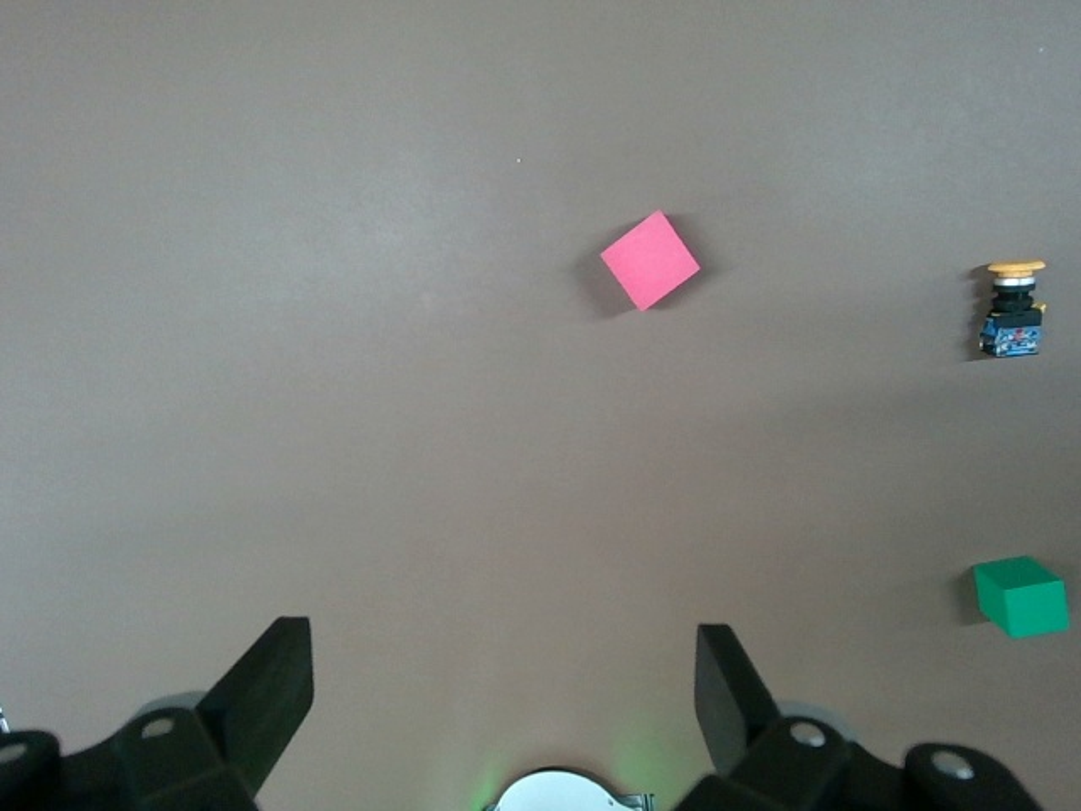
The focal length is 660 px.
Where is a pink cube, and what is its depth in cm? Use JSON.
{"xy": [651, 261], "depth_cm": 54.0}
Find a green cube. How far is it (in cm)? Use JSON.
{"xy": [1022, 598], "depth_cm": 57.9}
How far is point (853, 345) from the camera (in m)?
0.591
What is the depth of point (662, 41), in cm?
55.1
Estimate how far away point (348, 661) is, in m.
0.715
